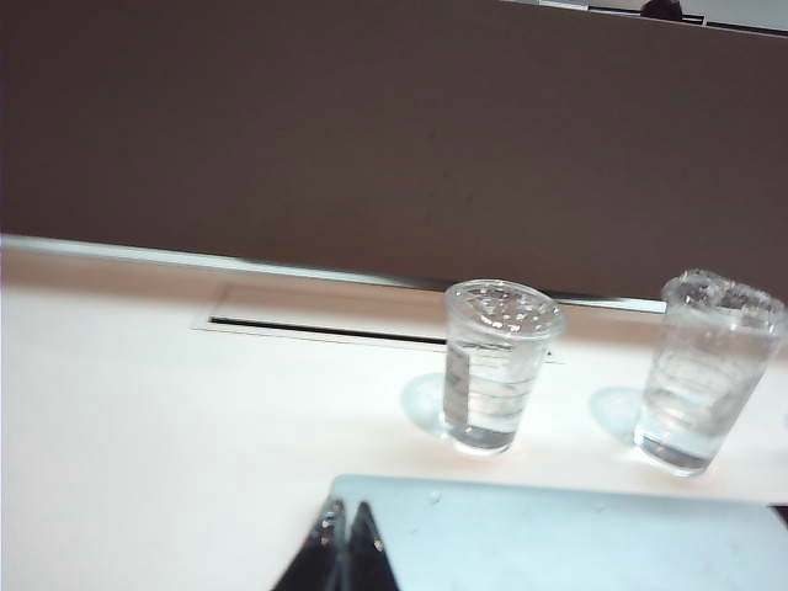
**How far must the end effector move forward until its tips are level with the coffee cup seen at (499,365)?**
approx. 277 mm

**To center the gripper on the coffee cup seen at (499,365), go left or right?**
right

